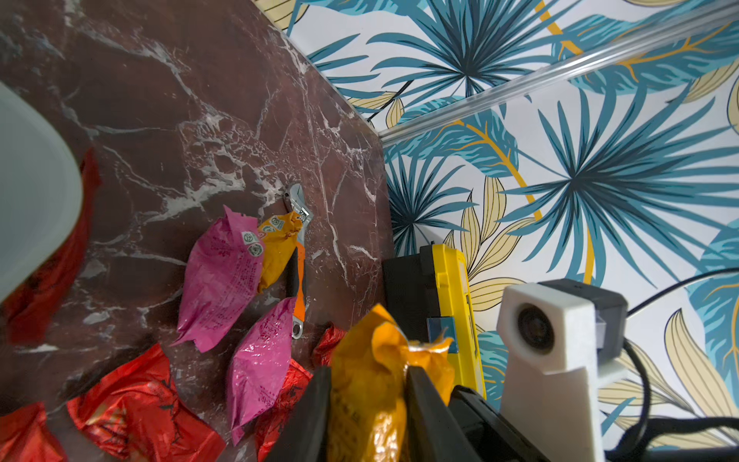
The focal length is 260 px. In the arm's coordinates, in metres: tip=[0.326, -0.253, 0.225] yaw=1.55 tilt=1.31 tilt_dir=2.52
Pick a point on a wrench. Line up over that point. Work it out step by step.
Wrench: pixel (299, 280)
Going straight down, the gripper lands at: (93, 371)
Error right in the image: about 0.172 m
Error up in the image: about 0.101 m
Image right, in the arm's axes = (cos(yaw), sin(yaw)) = (cos(1.55), sin(1.55)) = (0.021, 1.000)
Image up, in the arm's axes = (-sin(yaw), cos(yaw)) = (-1.000, 0.021)
Move = error right * image right + error up * image up = 0.172 * (0.021, 1.000) + 0.101 * (-1.000, 0.021) = (-0.097, 0.174) m
Goal = tip + move = (0.326, -0.253) + (-0.097, 0.174) = (0.229, -0.079) m
Length of the move = sqrt((-0.097)^2 + 0.174^2) = 0.199 m
Lined up before the move (within 0.02 m)? 0.199 >= 0.02, so no
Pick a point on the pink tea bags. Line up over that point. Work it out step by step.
Pink tea bags: pixel (224, 276)
Going straight down, the gripper lands at: (93, 371)
Error right in the image: about 0.051 m
Error up in the image: about 0.071 m
Image right, in the arm's axes = (cos(yaw), sin(yaw)) = (cos(1.55), sin(1.55)) = (0.021, 1.000)
Image up, in the arm's axes = (-sin(yaw), cos(yaw)) = (-1.000, 0.021)
Move = error right * image right + error up * image up = 0.051 * (0.021, 1.000) + 0.071 * (-1.000, 0.021) = (-0.070, 0.052) m
Goal = tip + move = (0.326, -0.253) + (-0.070, 0.052) = (0.256, -0.201) m
Length of the move = sqrt((-0.070)^2 + 0.052^2) = 0.087 m
Lined up before the move (within 0.02 m)? 0.087 >= 0.02, so no
